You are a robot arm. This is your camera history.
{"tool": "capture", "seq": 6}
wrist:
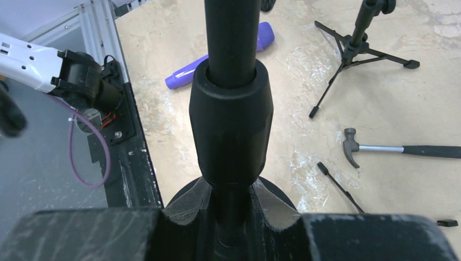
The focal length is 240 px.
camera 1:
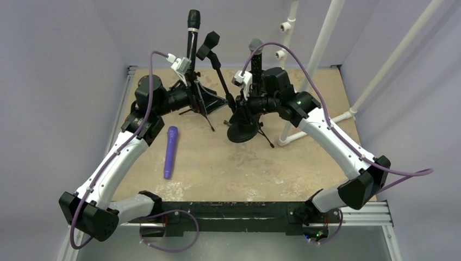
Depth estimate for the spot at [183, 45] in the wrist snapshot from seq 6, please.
About 52.2 centimeters
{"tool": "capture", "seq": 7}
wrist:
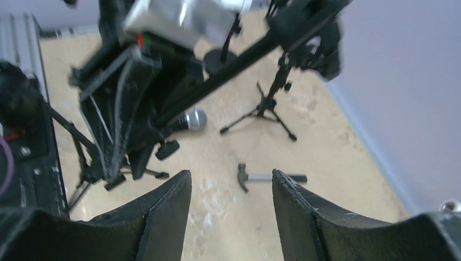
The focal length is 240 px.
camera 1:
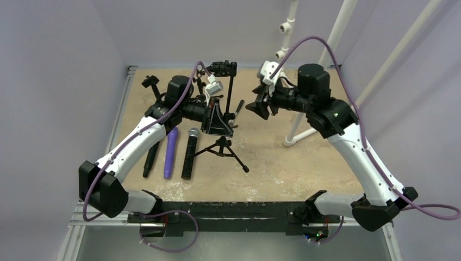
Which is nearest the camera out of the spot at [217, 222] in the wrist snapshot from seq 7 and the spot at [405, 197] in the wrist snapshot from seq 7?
The spot at [217, 222] in the wrist snapshot from seq 7
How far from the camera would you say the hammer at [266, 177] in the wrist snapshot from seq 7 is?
About 54.2 centimeters
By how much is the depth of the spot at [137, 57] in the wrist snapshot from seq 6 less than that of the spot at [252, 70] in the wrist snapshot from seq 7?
13.8 centimeters
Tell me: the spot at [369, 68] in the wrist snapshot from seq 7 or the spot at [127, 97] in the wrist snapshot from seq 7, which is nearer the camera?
The spot at [127, 97] in the wrist snapshot from seq 7
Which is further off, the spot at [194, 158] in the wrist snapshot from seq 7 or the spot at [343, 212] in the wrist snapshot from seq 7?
The spot at [194, 158] in the wrist snapshot from seq 7
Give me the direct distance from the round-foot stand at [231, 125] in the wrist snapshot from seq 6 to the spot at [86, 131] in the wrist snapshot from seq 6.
About 56.8 centimeters
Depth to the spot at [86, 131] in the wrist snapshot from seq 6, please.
About 52.3 centimeters
